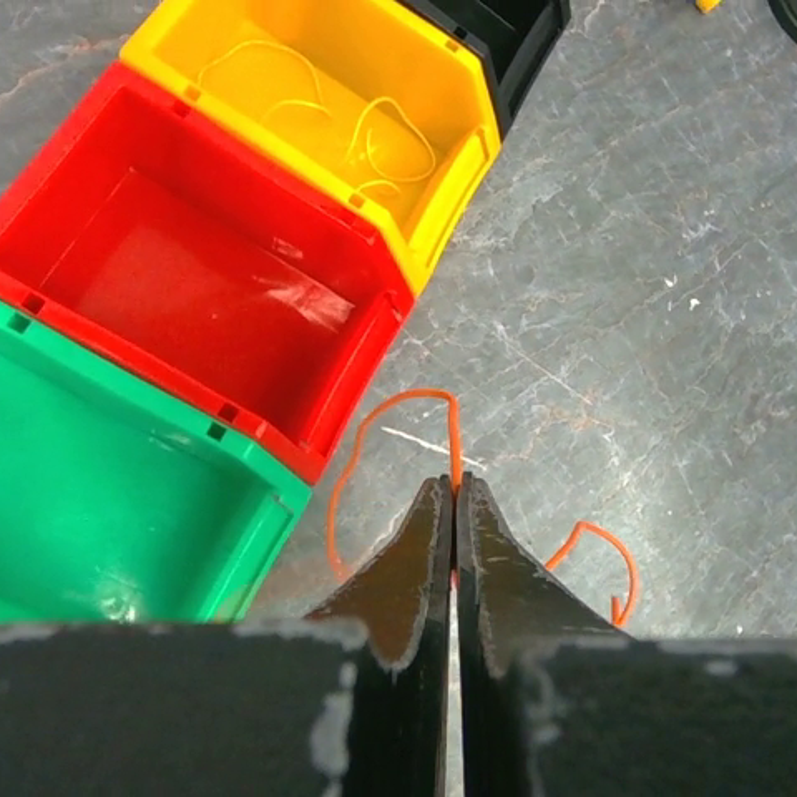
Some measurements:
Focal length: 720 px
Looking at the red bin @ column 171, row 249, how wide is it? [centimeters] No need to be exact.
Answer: 12 centimeters or so.
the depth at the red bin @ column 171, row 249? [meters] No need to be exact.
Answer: The camera is 0.39 meters from the red bin @ column 171, row 249.
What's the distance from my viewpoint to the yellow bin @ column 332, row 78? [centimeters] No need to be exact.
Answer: About 44 centimeters from the camera.
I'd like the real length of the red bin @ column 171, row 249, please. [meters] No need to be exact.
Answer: My estimate is 0.18 meters.
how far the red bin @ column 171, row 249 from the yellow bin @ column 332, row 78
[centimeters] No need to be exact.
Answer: roughly 15 centimeters
